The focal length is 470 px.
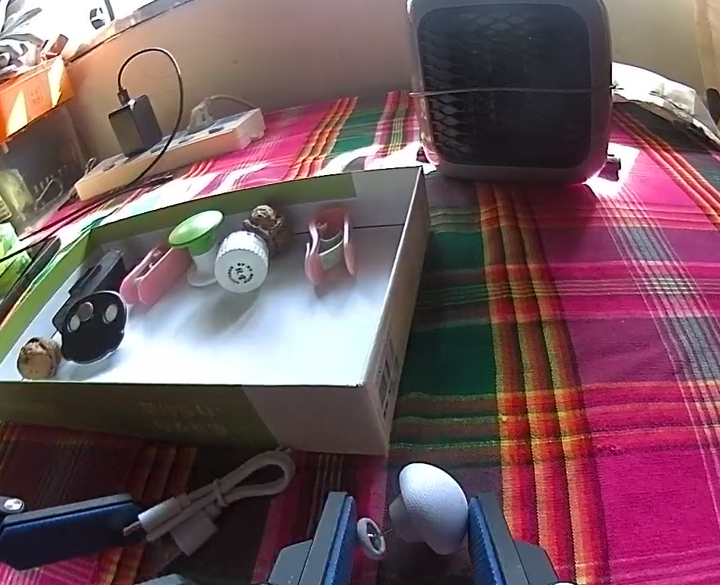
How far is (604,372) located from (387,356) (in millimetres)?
80

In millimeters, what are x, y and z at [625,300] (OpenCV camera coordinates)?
(112, -1, 177)

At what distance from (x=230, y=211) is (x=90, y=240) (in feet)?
0.398

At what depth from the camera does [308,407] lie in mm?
132

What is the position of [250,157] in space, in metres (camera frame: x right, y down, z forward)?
(-0.105, -0.132, 0.431)

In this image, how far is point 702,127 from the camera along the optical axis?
30.1 centimetres

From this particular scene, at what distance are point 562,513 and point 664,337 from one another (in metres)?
0.090

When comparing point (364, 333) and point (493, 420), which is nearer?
point (493, 420)

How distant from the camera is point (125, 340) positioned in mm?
233

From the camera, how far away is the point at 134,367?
21.2 centimetres

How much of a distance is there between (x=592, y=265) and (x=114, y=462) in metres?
0.231

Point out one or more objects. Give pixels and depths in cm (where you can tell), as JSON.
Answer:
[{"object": "small metal ring", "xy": [371, 537]}, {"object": "open box", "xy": [304, 411], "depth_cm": 13.4}, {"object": "pale mushroom-shaped trinket", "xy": [430, 507], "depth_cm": 10.3}, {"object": "plaid cloth", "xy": [677, 411], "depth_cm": 13.0}]

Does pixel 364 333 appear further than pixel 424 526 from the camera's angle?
Yes

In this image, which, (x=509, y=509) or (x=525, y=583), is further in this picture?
(x=509, y=509)

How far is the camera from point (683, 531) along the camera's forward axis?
0.098 m

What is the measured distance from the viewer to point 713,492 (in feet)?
0.340

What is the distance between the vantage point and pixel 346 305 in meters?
0.209

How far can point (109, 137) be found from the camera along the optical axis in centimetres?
64.7
